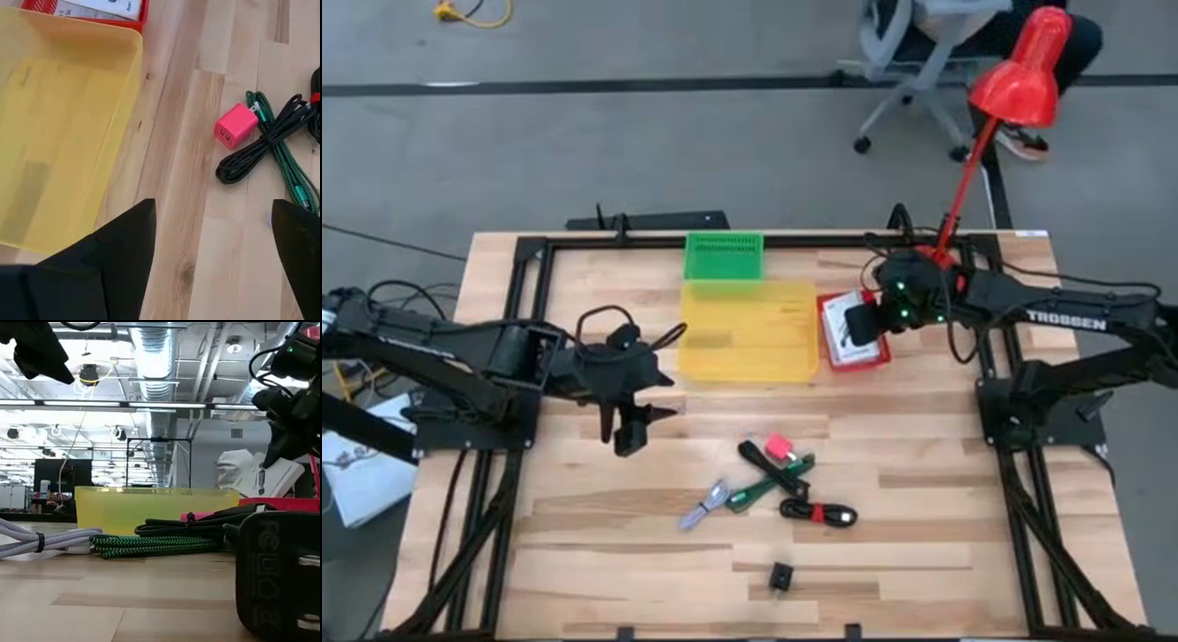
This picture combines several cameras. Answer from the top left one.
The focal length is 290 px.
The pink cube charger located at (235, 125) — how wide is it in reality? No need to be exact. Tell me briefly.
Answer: Looks like 37 mm.
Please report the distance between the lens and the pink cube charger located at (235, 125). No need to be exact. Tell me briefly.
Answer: Its depth is about 326 mm.
